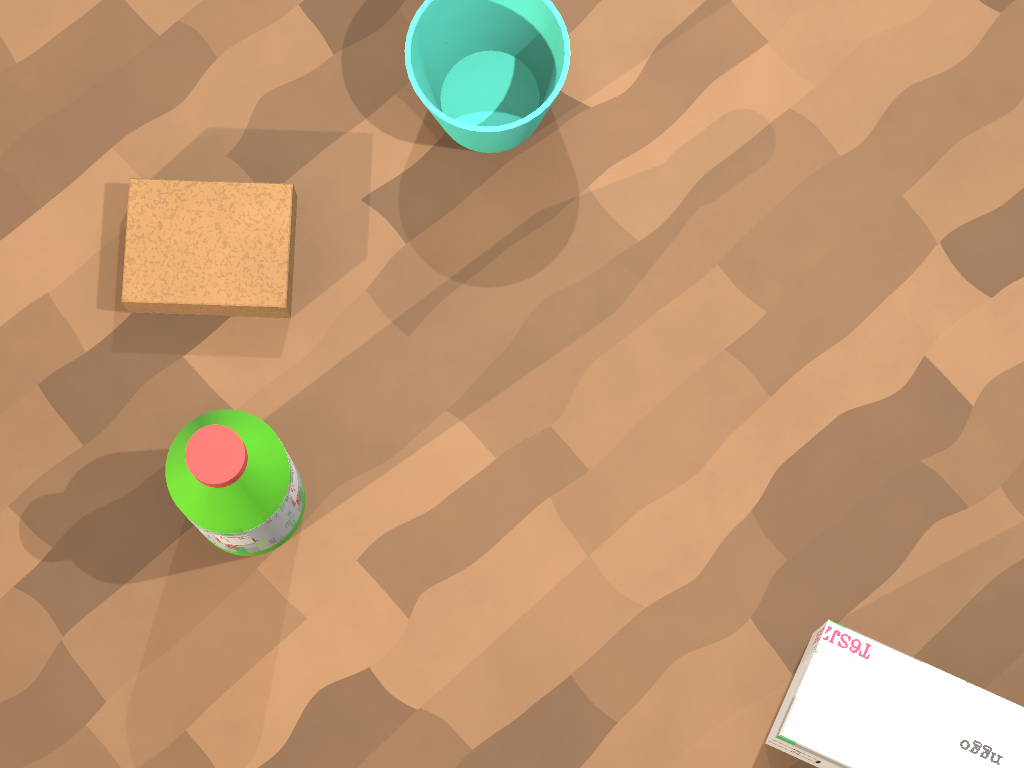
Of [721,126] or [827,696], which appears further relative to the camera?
[721,126]

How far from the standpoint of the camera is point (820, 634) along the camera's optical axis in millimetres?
1380

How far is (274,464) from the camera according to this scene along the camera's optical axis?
4.403 ft

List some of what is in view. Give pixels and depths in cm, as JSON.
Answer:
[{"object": "box", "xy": [209, 248], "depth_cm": 145.8}, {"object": "bottle", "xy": [235, 482], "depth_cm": 132.0}]

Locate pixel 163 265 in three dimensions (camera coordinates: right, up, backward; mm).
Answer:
(-194, 66, -1456)

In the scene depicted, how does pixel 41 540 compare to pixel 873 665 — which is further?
pixel 41 540

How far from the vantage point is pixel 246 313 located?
147.2 centimetres

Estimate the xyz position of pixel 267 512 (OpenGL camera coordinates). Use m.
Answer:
(-0.126, -0.066, -1.347)

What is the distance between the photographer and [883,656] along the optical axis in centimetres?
136.2

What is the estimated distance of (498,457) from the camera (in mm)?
1465

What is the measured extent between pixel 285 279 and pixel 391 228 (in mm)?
74

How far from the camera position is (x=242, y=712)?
4.723 ft

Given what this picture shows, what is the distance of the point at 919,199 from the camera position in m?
1.491

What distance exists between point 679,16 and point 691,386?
0.217m

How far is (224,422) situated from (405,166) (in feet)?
0.755

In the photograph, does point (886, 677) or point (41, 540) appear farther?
point (41, 540)

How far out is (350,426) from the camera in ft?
4.819

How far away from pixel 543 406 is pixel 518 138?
15.1cm
